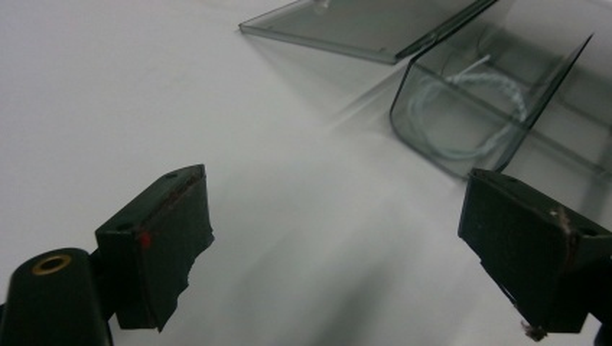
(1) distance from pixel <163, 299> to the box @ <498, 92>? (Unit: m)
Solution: 0.231
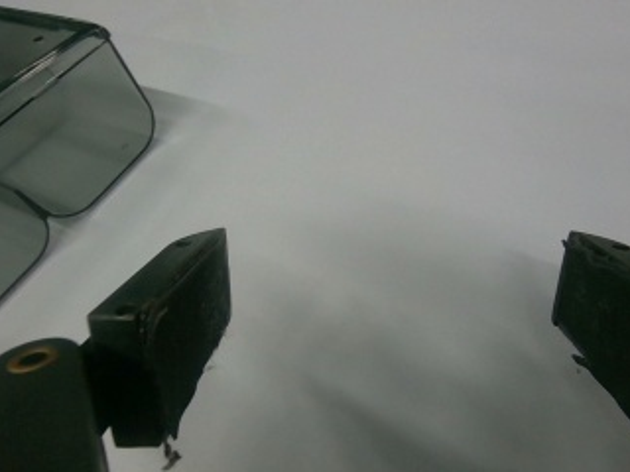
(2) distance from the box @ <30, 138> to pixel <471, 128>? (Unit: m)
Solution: 0.156
